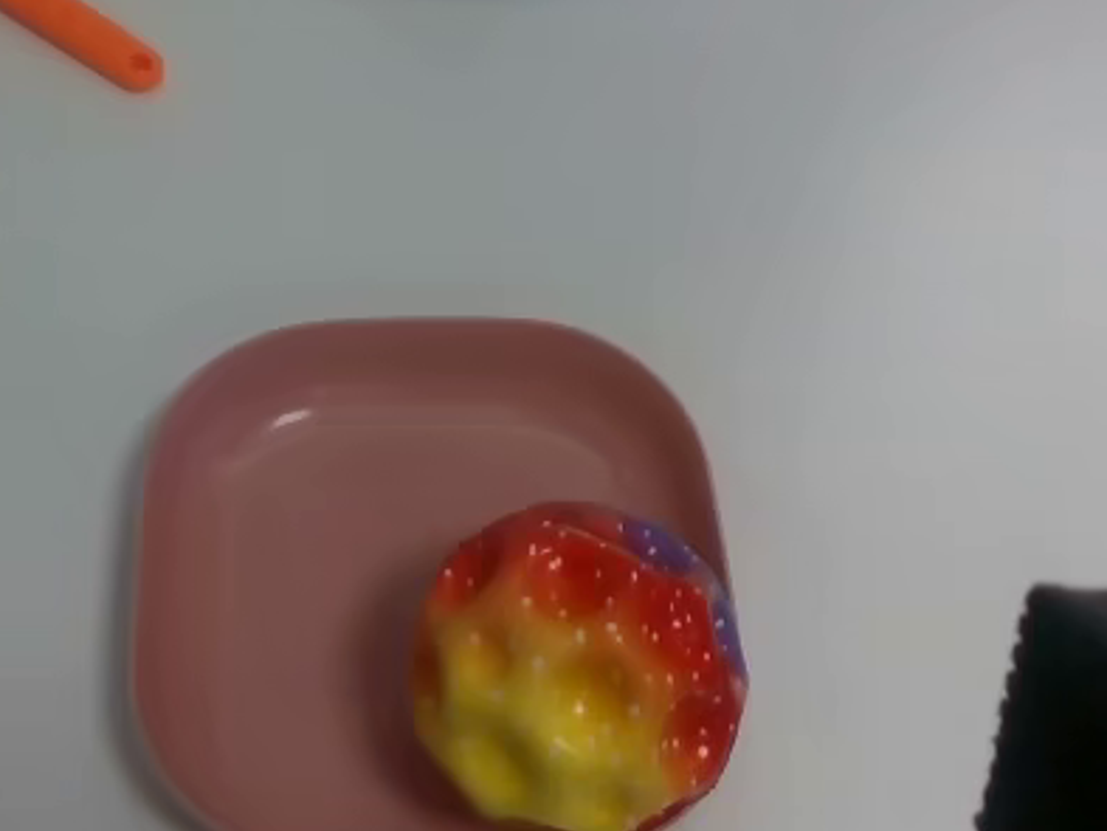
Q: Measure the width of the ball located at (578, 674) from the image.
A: 6.3 centimeters.
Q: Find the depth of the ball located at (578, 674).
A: 32.2 centimeters.
